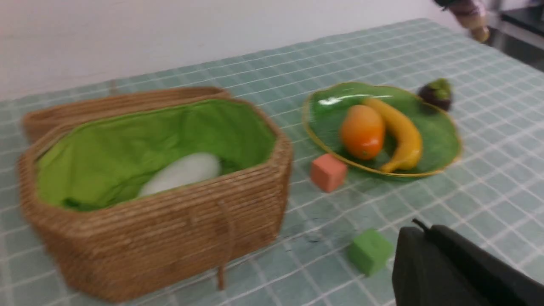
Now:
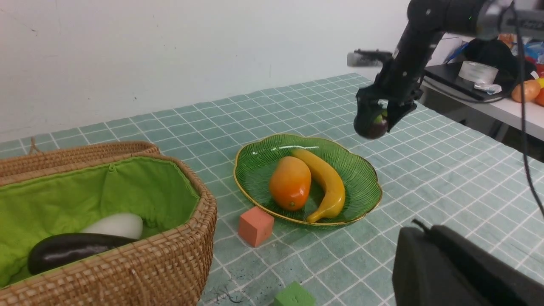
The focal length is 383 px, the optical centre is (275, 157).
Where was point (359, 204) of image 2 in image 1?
[436, 157]
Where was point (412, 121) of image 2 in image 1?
[492, 70]
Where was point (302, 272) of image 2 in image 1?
[377, 220]
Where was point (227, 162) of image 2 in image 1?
[295, 110]
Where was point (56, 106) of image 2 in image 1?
[131, 51]
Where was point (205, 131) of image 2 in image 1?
[271, 79]
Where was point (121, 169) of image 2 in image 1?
[198, 110]
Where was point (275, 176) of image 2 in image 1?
[346, 124]
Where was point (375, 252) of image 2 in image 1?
[454, 207]
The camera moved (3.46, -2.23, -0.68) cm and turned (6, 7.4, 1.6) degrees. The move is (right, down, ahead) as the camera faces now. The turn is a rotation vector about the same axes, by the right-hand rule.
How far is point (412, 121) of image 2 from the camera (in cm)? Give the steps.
Match in image 1: (492, 70)
Lens distortion: small
With the camera's turn undone = (492, 70) rotated by (-6, -7.4, -1.6) degrees = (426, 110)
Disparity in x = 426 − 412 = 14 px
Pixels from centre = 426 − 275 = 151 px
Depth = (focal length × move right − pixels from centre × move ahead) / disparity = (383 × 3.46 − 151 × (-0.68)) / 14 = (1325.18 − (-102.68)) / 14 = 1427.86 / 14 = 102.0 cm
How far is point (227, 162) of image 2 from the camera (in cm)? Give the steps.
Match in image 1: (295, 110)
Lens distortion: small
With the camera's turn undone = (295, 110) rotated by (-6, -7.4, -1.6) degrees = (245, 150)
Disparity in x = 245 − 227 = 18 px
Pixels from centre = 245 − 275 = -30 px
Depth = (focal length × move right − pixels from centre × move ahead) / disparity = (383 × 3.46 − (-30) × (-0.68)) / 18 = (1325.18 − 20.4) / 18 = 1304.78 / 18 = 72.5 cm
